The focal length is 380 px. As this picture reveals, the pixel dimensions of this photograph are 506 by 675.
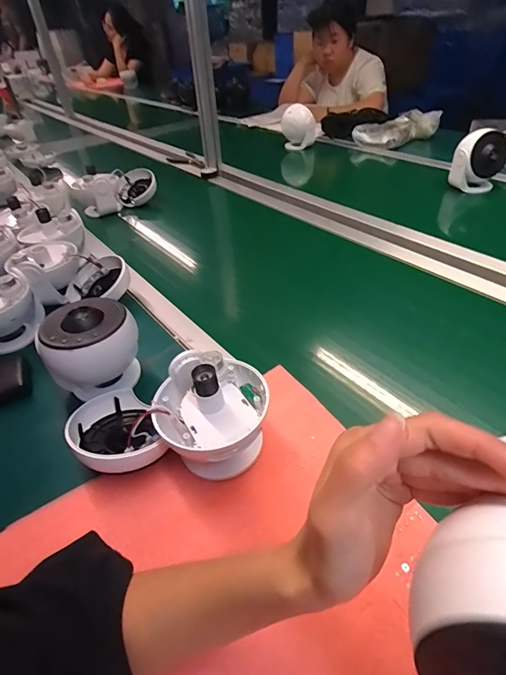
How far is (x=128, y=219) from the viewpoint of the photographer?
1026mm

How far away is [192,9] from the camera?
35.61 inches

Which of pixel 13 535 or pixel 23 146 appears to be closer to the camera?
pixel 13 535

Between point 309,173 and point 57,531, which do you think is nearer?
point 57,531

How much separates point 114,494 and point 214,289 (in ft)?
3.52

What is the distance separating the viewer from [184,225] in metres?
1.25

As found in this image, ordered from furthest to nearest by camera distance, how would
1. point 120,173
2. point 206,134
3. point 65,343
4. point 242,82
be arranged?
point 242,82 → point 206,134 → point 120,173 → point 65,343

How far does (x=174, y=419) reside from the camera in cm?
39.2

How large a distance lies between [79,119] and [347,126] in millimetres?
1299

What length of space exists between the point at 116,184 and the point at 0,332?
56.8cm

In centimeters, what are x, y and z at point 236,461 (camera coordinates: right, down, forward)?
(-1.7, 13.1, 39.8)

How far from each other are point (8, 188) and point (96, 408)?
34.88 inches

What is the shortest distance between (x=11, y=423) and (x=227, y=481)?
309 millimetres

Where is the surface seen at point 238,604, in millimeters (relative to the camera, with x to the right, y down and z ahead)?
(-8, 147, 209)

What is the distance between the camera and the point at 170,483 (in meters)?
0.39

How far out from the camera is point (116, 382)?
20.76 inches

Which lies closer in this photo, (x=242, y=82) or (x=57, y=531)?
(x=57, y=531)

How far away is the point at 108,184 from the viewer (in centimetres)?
96.2

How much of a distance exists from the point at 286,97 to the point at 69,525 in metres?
1.95

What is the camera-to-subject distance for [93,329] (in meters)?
0.46

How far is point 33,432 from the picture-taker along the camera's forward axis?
485mm

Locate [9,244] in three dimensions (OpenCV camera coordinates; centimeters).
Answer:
(-44.8, -17.1, 69.8)

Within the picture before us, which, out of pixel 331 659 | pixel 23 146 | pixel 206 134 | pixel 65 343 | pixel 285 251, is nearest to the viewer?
pixel 331 659
